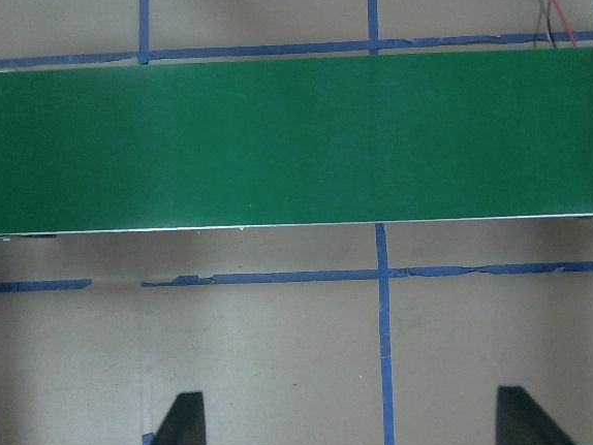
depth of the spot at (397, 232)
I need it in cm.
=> 48.8 centimetres
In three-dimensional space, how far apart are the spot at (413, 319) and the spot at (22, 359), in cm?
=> 40.8 centimetres
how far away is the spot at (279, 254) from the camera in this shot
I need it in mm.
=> 494 millimetres
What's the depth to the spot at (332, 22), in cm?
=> 50.1 centimetres
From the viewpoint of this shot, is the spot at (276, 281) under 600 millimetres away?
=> yep
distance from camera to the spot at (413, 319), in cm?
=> 48.3 centimetres
